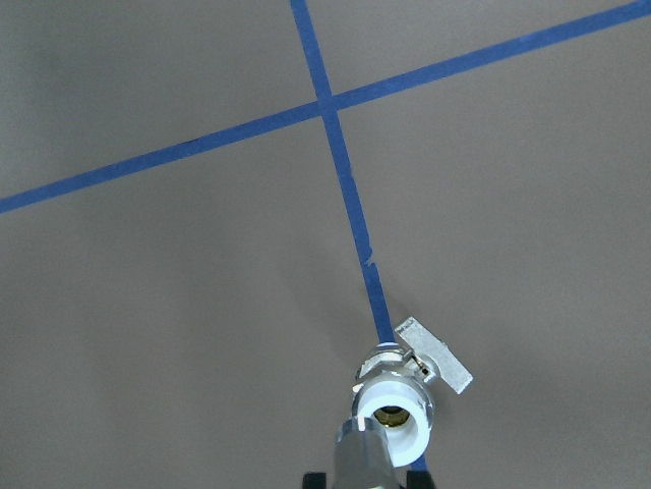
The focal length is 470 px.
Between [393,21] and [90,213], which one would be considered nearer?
[393,21]

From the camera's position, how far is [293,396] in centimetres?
31.7

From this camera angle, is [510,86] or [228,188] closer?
[510,86]

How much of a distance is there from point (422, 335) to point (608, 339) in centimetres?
12.5

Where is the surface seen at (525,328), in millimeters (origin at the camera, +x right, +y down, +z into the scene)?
(125, 54, 293)

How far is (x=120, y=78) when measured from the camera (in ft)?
1.06

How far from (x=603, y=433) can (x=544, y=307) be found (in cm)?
8.6

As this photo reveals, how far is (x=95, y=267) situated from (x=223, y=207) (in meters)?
0.10

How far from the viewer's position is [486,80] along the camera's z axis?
289 millimetres

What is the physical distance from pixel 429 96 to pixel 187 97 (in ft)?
0.53

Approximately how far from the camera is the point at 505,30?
0.29 metres

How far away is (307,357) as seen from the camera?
1.030ft

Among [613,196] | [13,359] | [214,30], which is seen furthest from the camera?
[13,359]

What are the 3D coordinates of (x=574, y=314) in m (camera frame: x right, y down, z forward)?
(0.153, 0.044, 0.288)

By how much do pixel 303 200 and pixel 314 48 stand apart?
0.322 feet

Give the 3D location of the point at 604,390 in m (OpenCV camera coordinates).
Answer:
(0.172, 0.091, 0.288)

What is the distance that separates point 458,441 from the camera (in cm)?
30.2

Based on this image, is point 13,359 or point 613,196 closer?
point 613,196

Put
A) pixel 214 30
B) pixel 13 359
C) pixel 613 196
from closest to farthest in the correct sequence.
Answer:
pixel 613 196
pixel 214 30
pixel 13 359

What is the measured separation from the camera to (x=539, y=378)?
293mm

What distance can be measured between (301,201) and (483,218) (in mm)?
116

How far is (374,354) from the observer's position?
27.8 centimetres

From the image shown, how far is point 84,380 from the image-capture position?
0.34 metres
